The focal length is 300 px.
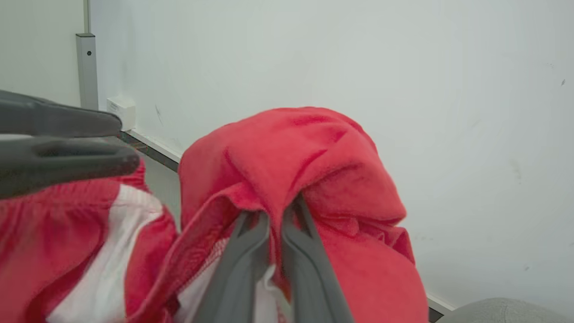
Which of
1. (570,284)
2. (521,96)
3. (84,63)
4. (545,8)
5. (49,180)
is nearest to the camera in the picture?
(49,180)

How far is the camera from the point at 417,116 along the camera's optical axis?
599mm

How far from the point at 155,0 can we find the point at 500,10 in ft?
2.60

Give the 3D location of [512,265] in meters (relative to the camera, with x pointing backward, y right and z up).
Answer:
(-0.606, 0.477, -0.218)

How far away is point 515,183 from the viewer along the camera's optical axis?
0.56 metres

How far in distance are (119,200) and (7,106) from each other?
60mm

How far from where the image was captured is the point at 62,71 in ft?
2.42

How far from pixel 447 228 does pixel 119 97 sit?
1.04 m

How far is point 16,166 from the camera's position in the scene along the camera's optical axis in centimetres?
8.0

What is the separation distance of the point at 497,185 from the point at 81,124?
674 mm

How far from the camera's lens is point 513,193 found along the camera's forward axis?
564mm

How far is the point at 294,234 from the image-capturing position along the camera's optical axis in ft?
0.26

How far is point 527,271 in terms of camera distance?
0.60m

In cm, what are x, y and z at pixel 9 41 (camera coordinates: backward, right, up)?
(-61.2, -61.0, 26.5)

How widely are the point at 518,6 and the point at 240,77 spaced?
569 mm

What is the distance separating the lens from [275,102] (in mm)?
731

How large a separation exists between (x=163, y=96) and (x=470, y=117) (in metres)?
0.81

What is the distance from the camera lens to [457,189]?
0.61 metres

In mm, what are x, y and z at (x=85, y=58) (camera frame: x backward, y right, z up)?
(-761, -532, 273)

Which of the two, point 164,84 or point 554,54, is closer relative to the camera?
point 554,54

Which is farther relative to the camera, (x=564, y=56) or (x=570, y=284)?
(x=570, y=284)

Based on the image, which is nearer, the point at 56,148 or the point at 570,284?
the point at 56,148

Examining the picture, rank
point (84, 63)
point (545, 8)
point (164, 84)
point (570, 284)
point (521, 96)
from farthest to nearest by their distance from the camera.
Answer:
point (164, 84), point (84, 63), point (570, 284), point (521, 96), point (545, 8)
